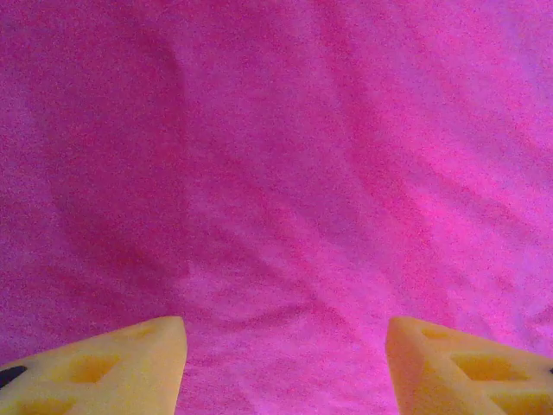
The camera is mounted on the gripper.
[INFO] farther one between the spot at <449, 274> and the spot at <136, 331>: the spot at <449, 274>
[INFO] the spot at <206, 160> depth (from camera): 9.4 cm
[INFO] measured depth of the spot at <286, 17>: 9.3 cm
[INFO] closer to camera (the spot at <92, 26> vs the spot at <422, 266>): the spot at <92, 26>
[INFO] the spot at <127, 211> observed depth: 8.8 cm
[INFO] estimated 3D distance, the spot at <206, 160> to the spot at <136, 331>: 4.7 cm
